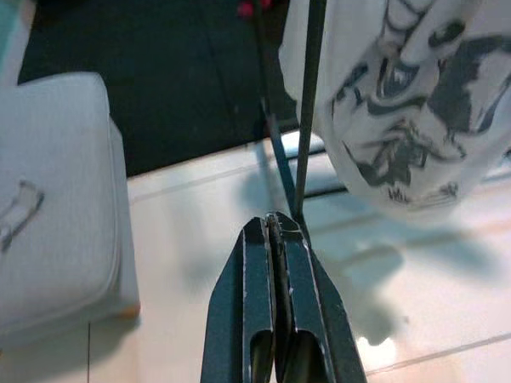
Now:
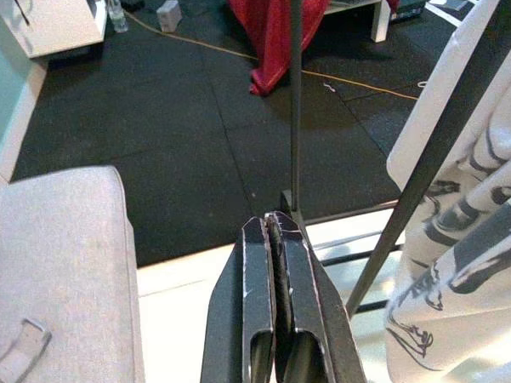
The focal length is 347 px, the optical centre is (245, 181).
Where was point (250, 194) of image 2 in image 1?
[233, 109]
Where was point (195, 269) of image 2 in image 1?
[182, 174]
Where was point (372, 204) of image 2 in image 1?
hidden
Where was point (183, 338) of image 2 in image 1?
[171, 229]
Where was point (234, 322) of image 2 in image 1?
on the gripper
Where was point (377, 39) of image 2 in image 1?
out of view
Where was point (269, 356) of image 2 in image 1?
on the gripper
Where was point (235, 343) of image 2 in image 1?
on the gripper
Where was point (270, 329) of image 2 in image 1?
on the gripper
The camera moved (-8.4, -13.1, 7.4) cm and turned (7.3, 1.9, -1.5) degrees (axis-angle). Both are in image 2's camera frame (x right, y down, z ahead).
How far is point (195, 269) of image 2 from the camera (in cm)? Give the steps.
Same point in image 1: (182, 174)
Lens distortion: small
With the camera's turn undone = (182, 174) rotated by (-7.3, -1.9, 1.5) degrees = (169, 217)
Shift in y = 217 - 269 = -52 px
Pixels from centre = 217 - 181 = 36 px
Depth = (focal length × move down - pixels from centre × move ahead) / shift = (347 × (-13.1) - 36 × 7.4) / (-52) = (-4545.7 - 266.4) / (-52) = -4812.1 / (-52) = 92.5 cm
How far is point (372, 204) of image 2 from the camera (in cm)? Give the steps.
Same point in image 1: hidden, so can't triangulate
Depth by eye ≈ 96.9 cm
